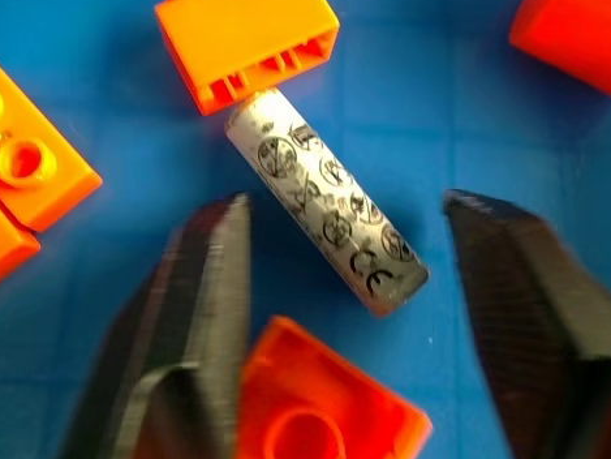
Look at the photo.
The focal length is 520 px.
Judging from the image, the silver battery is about 2.0 inches long.
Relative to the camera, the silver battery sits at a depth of 4.1 inches.
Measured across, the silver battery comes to 0.6 inches.
